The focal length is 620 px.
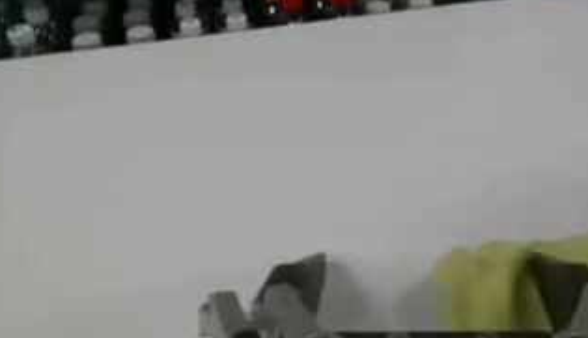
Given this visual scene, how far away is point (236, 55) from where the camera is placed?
0.380 metres

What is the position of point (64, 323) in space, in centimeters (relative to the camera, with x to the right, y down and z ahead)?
(-7.8, 5.3, 23.4)

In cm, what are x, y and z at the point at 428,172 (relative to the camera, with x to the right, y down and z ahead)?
(6.2, 0.2, 27.8)

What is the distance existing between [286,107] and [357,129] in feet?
0.143

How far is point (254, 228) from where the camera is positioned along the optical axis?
0.856 ft

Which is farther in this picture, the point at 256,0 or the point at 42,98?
the point at 256,0

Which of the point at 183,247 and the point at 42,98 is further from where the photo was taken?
the point at 42,98

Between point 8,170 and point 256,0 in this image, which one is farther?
point 256,0

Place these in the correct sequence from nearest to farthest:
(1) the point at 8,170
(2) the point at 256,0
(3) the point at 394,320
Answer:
(3) the point at 394,320
(1) the point at 8,170
(2) the point at 256,0

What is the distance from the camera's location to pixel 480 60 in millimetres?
352

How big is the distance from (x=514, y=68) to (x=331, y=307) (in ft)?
0.648

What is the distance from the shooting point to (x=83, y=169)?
1.003 feet

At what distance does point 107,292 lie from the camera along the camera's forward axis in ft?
0.800

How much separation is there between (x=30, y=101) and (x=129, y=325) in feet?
0.586

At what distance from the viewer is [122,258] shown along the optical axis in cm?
25.6

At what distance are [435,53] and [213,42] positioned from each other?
14.0 centimetres

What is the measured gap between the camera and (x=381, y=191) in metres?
0.270

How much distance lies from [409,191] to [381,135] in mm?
44

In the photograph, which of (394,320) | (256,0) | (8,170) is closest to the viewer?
(394,320)

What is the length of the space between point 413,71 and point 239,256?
161 millimetres

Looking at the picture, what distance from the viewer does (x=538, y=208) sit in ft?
0.827

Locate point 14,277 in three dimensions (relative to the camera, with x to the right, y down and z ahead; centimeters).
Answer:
(-10.4, 4.0, 25.5)

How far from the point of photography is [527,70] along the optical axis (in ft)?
1.116
